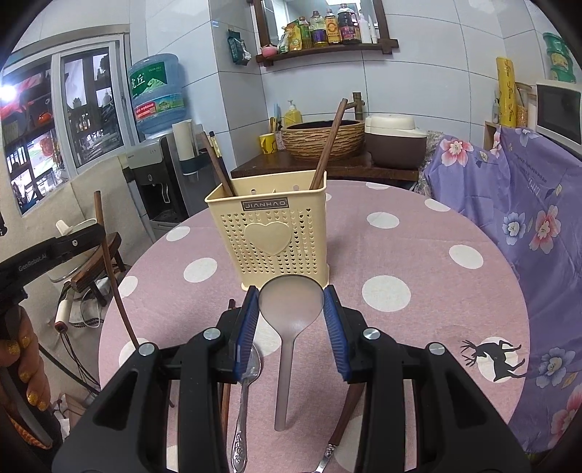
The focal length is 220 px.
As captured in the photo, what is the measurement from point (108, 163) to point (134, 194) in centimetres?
23.5

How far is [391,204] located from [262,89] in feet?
3.548

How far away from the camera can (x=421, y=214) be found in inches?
17.20

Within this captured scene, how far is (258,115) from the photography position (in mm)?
1120

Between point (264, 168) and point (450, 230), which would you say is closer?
point (450, 230)

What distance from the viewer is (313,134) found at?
78.3 cm

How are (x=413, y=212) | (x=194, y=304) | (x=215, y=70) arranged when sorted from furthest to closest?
(x=215, y=70), (x=413, y=212), (x=194, y=304)

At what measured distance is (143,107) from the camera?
0.706m

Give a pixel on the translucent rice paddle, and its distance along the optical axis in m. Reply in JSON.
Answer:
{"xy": [291, 301], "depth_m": 0.117}

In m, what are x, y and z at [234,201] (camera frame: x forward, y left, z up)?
(0.244, 0.064, 0.037)

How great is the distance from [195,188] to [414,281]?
3.252ft

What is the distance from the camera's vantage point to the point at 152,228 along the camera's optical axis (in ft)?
3.515

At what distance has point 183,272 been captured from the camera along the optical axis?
388mm

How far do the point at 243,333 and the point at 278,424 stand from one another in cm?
6.5

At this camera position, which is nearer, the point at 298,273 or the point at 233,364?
the point at 233,364

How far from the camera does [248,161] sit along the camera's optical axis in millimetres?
1085

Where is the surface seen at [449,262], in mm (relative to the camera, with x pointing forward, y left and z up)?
(305, -265, -46)

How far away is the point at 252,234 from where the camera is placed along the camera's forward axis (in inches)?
10.45
